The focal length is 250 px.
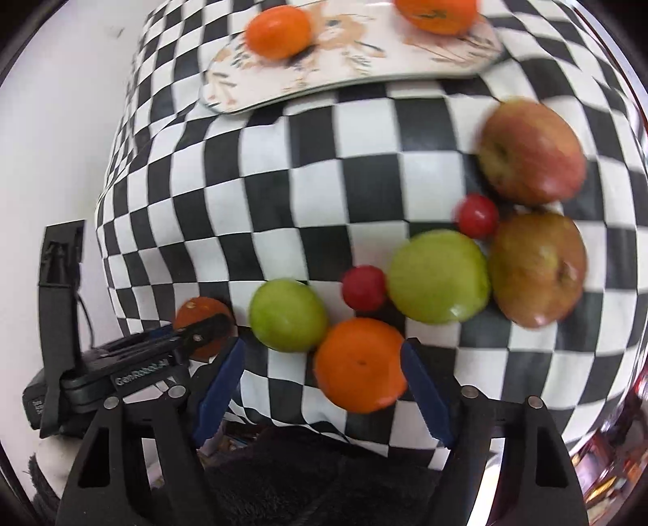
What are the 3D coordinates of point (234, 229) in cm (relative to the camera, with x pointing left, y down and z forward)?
(6.9, -3.5, 18.7)

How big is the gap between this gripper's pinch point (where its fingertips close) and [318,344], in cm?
4.6

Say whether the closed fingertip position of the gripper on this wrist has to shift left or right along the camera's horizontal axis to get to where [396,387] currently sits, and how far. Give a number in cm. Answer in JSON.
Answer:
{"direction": "right", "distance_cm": 4.4}

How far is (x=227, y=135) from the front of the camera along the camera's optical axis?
0.562ft

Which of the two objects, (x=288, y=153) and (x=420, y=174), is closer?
(x=420, y=174)

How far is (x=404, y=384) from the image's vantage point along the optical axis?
0.460ft

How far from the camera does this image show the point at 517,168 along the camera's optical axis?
83 mm

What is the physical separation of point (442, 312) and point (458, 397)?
0.194 feet

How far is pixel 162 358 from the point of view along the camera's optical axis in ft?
0.42

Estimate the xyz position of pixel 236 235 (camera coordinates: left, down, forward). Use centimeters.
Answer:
(6.8, -3.1, 18.9)

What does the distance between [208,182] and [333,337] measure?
154mm

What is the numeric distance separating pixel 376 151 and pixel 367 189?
0.083ft

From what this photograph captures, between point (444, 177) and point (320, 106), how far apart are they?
0.10 metres

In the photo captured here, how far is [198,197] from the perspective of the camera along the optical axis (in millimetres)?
186

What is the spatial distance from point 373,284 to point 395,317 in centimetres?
2.7

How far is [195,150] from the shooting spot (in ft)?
0.59

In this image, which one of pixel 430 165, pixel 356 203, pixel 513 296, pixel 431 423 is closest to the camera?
pixel 431 423

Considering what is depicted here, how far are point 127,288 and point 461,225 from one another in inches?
14.28

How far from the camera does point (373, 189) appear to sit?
147 mm

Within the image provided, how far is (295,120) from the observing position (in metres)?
0.16

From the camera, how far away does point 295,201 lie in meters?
0.17

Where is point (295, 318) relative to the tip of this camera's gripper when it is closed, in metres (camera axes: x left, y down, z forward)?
(0.018, -0.008, 0.032)

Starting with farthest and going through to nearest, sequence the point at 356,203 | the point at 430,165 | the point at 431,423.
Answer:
1. the point at 356,203
2. the point at 430,165
3. the point at 431,423

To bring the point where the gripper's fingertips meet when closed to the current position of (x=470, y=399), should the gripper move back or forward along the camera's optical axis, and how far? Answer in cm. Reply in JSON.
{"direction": "back", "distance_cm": 6.7}

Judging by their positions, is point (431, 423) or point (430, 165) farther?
point (430, 165)

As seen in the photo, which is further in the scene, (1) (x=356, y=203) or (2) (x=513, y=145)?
(1) (x=356, y=203)

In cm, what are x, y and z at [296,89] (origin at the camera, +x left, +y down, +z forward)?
(2.1, -14.9, 16.1)
